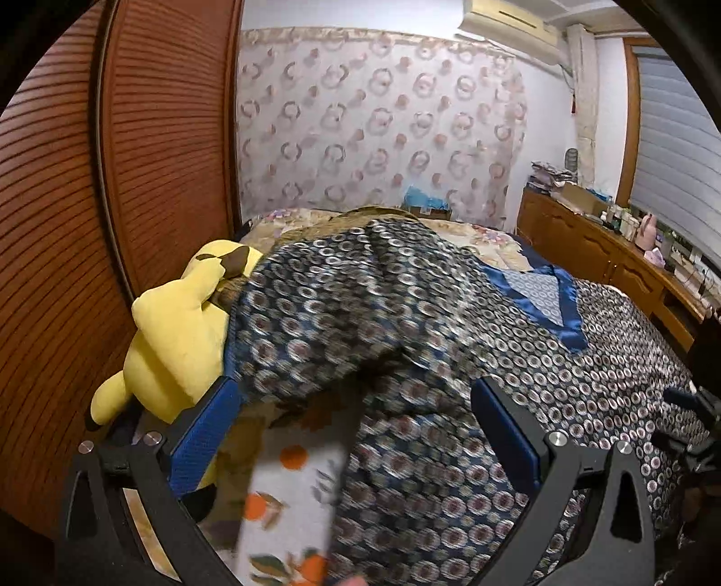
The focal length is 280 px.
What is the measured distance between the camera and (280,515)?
0.136 m

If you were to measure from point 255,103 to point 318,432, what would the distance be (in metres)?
2.249

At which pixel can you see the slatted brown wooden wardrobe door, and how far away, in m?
(149,135), 0.489 m

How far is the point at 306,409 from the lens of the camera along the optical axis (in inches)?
7.79

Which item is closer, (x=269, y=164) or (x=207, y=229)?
(x=207, y=229)

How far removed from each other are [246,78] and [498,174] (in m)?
2.135

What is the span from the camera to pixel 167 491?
1.70 inches

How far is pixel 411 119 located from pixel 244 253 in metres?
1.861

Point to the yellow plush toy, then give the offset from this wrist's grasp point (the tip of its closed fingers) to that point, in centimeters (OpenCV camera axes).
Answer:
[180, 325], offset (-24.4, -0.3, 20.7)

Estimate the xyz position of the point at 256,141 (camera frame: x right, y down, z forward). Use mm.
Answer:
(-749, -1230, 1782)

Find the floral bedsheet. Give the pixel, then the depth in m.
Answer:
(289, 496), 0.149 m

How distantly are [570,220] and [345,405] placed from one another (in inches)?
81.07

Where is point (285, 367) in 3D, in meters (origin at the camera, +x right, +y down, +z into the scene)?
(-0.041, 0.039, 0.159)

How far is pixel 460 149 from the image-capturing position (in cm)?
181.5

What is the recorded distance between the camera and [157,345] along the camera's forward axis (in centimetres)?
30.7

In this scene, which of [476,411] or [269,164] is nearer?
[476,411]

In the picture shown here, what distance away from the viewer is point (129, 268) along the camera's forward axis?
1.711ft

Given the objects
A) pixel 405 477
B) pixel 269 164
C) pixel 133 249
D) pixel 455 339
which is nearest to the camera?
pixel 405 477

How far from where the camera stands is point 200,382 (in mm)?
326

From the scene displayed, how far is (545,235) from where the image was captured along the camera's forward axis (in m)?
1.755
